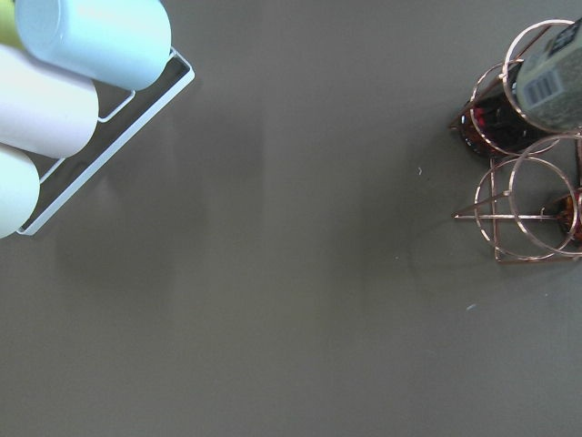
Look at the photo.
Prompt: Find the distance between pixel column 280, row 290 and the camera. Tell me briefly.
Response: I'd say 0.369 meters.

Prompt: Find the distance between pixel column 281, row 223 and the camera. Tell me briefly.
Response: I'd say 0.375 meters.

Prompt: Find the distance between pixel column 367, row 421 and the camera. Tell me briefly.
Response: I'd say 0.355 meters.

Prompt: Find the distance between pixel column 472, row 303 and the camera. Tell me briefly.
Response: I'd say 0.365 meters.

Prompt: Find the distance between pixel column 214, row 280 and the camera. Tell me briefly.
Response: I'd say 0.371 meters.

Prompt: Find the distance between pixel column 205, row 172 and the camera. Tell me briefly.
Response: I'd say 0.382 meters.

